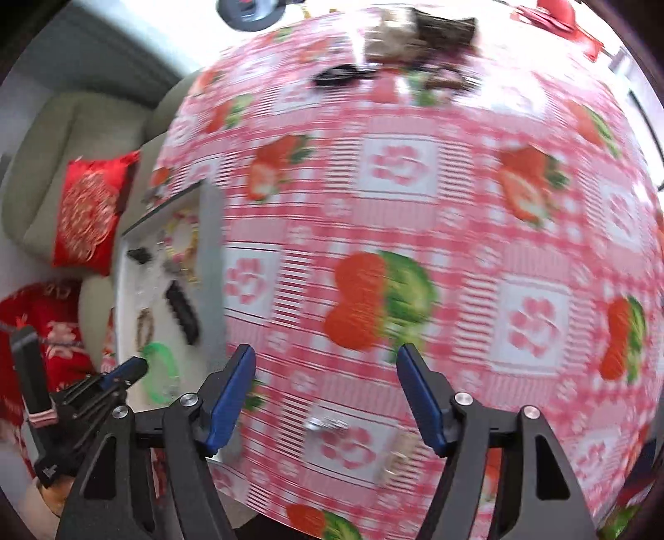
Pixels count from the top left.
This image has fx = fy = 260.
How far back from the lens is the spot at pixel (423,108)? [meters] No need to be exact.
Approximately 0.20 m
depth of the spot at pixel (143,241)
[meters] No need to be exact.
Approximately 0.32 m
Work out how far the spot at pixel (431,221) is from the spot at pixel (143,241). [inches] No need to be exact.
Approximately 15 in
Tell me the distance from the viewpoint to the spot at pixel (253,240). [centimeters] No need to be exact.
Approximately 24 cm
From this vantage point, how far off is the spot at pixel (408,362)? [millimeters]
Approximately 100 mm
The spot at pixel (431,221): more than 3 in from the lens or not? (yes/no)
Yes
